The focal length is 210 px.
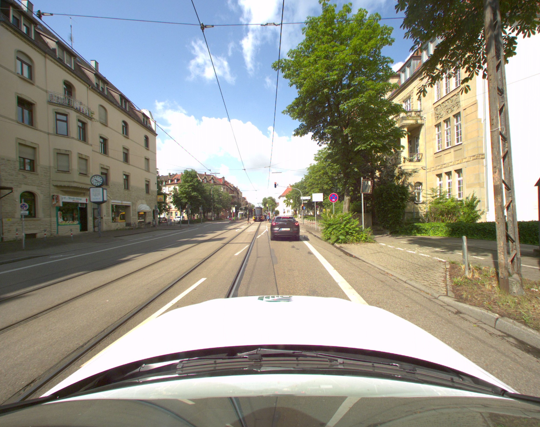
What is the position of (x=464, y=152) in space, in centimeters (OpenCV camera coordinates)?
(1364, -419, 1484)

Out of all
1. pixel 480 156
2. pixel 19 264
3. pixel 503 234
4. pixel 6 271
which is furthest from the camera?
pixel 480 156

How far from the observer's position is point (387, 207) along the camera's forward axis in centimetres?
1319

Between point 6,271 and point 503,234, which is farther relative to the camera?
point 6,271

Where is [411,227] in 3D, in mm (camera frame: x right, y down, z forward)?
(8852, 855, 13227)

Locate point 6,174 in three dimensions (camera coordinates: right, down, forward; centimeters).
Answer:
(-1830, -269, 1496)

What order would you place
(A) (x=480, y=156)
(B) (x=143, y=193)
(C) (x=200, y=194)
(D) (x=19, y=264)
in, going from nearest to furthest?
(D) (x=19, y=264) → (A) (x=480, y=156) → (B) (x=143, y=193) → (C) (x=200, y=194)

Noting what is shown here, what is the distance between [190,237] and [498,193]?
16.1 metres

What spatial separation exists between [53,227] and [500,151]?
26376 millimetres

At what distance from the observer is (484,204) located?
45.4 ft

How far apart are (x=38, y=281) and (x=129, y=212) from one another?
26.3 meters

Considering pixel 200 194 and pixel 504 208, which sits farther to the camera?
pixel 200 194

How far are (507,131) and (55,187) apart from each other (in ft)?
87.6

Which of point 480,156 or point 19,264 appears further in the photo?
point 480,156

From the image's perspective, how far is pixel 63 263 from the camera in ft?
25.6

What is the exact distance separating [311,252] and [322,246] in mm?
1782

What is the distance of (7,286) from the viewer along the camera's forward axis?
17.2 feet

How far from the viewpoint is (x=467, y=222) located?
12.2 m

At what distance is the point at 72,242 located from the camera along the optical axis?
581 inches

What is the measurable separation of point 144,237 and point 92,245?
16.6 feet

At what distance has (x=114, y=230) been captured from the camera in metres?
25.3

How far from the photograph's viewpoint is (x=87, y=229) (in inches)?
843

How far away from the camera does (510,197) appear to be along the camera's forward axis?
3.61 meters
